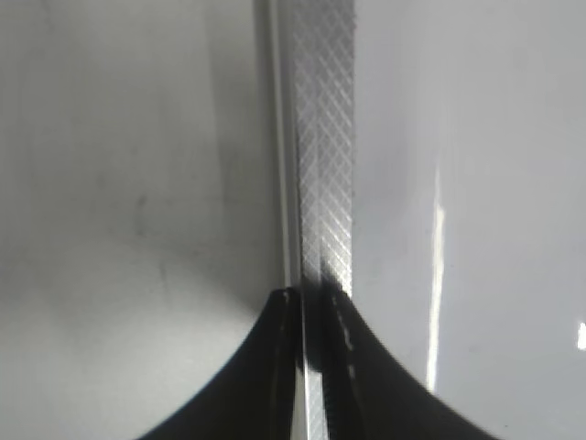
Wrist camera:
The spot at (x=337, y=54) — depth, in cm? 11.2 centimeters.
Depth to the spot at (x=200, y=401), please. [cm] 7.1 centimeters.
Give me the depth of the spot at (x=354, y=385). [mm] 75 millimeters.
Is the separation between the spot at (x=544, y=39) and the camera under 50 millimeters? No.
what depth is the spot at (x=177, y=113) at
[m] 0.107 meters.
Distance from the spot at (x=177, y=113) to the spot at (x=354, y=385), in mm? 71 millimeters.
